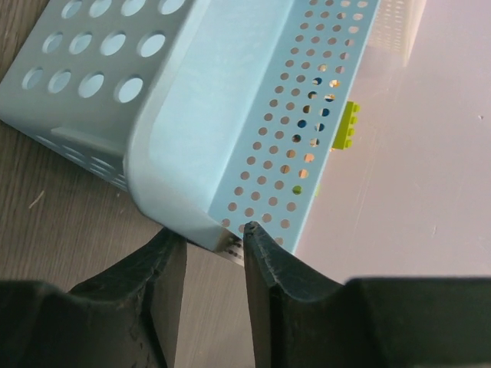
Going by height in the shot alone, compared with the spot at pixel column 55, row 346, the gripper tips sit higher.
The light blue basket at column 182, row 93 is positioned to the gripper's left.
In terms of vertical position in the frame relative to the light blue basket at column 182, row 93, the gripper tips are further down.
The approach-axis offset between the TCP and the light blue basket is 11 cm.
